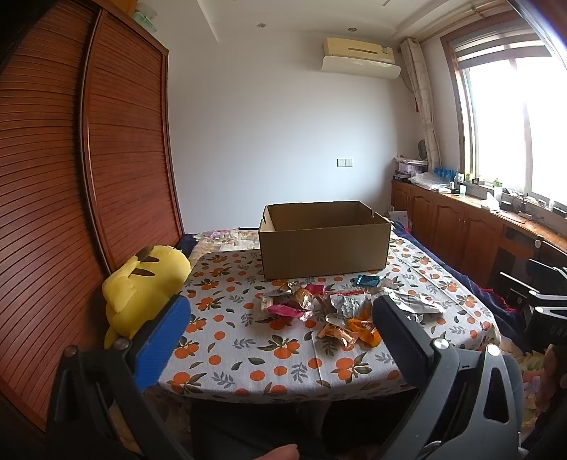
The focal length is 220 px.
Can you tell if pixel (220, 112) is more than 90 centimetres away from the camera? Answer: Yep.
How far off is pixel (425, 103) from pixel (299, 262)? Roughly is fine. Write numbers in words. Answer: Two hundred twenty-eight centimetres.
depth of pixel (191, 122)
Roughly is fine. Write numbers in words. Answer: One hundred ninety-four centimetres.
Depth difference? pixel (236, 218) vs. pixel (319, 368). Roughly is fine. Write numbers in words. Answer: Two hundred nine centimetres.
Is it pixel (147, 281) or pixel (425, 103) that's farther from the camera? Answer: Pixel (425, 103).
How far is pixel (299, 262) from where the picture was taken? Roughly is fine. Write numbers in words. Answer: Forty-nine centimetres.
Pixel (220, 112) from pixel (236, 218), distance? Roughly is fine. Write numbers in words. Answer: One hundred seventeen centimetres.
